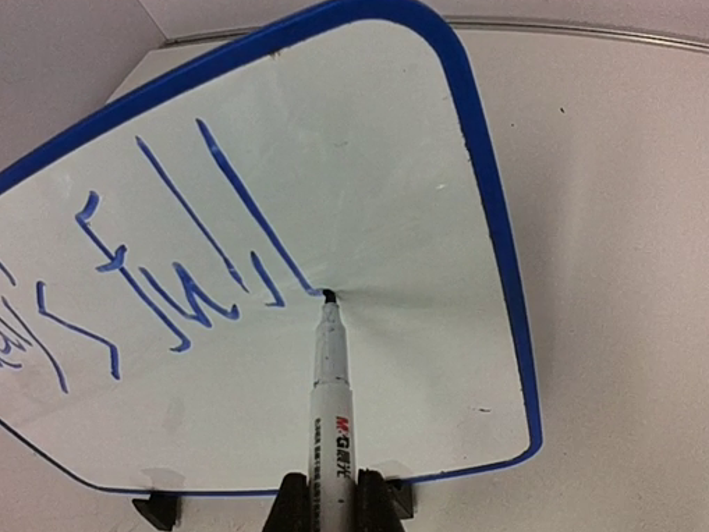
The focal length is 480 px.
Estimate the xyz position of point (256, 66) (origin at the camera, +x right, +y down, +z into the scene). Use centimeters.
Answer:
(-2.0, -4.1, 9.1)

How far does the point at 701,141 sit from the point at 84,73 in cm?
79.1

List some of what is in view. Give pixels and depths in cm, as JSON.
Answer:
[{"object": "marker", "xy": [330, 386], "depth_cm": 10.9}]

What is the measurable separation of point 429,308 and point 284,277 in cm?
4.3

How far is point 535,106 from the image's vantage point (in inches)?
13.21

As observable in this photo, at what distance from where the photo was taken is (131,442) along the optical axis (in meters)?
0.219

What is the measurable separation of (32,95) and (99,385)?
0.613 meters

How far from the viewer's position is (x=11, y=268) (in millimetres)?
136

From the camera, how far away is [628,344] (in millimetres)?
233

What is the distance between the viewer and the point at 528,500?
214 mm

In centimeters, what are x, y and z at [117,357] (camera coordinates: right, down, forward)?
(-9.0, 3.6, 16.7)

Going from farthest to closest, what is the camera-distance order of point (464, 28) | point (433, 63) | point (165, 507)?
point (464, 28)
point (165, 507)
point (433, 63)

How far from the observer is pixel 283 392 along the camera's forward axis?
0.575ft

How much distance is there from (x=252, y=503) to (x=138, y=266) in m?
0.195

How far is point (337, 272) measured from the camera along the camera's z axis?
0.431ft

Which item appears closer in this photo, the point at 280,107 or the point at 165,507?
the point at 280,107

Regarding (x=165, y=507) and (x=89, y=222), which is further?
(x=165, y=507)

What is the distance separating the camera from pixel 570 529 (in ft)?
0.652
